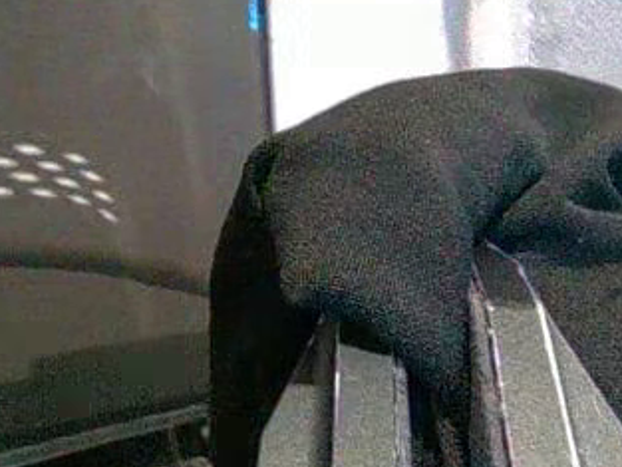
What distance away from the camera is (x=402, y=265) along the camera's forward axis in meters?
0.09

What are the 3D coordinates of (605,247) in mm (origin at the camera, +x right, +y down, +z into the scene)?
(40, 2, 110)

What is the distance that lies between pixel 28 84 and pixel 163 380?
0.15 meters

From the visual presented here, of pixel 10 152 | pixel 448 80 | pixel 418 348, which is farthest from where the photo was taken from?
pixel 10 152

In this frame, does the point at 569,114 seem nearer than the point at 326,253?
No

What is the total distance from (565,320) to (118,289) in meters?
0.30

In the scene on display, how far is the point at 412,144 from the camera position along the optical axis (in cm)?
10.0

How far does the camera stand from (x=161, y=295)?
391 mm

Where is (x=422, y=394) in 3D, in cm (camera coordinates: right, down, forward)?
(1.1, 1.6, 8.3)

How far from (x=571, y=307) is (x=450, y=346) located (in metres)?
0.03

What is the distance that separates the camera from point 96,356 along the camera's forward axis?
38.3cm

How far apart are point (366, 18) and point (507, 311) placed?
1.888 feet

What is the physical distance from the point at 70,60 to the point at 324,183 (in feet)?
0.90

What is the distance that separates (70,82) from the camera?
344 mm

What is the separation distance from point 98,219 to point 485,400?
12.27 inches

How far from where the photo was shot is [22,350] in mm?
367

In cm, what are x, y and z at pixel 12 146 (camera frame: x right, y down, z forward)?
(-12.6, -3.7, 34.0)

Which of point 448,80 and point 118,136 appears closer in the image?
point 448,80

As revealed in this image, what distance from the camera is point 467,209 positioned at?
0.326 ft

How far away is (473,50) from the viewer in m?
0.64

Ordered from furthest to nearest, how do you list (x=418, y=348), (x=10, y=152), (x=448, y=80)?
(x=10, y=152) > (x=448, y=80) > (x=418, y=348)

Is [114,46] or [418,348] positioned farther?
[114,46]

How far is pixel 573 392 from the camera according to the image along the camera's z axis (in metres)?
0.08
